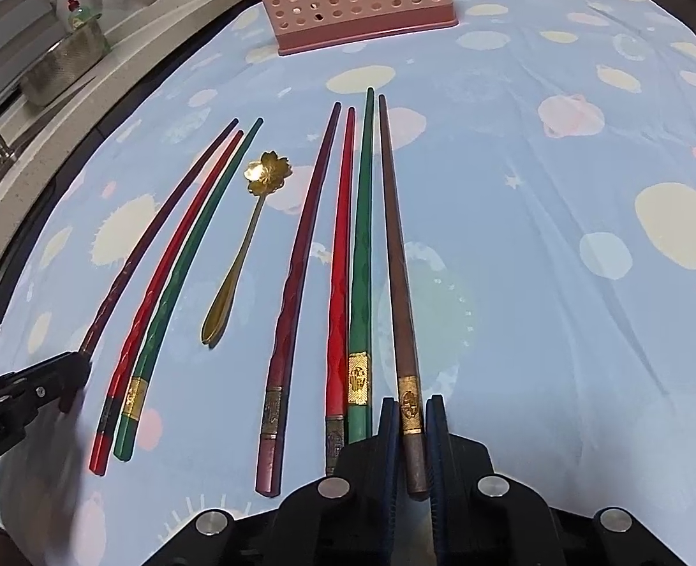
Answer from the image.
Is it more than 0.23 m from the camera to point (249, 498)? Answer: no
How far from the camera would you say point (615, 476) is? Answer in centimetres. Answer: 9.1
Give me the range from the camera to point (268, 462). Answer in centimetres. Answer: 12.6
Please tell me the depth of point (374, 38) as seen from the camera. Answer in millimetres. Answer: 330
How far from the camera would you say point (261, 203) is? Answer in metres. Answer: 0.213
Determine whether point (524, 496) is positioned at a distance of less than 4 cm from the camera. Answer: no
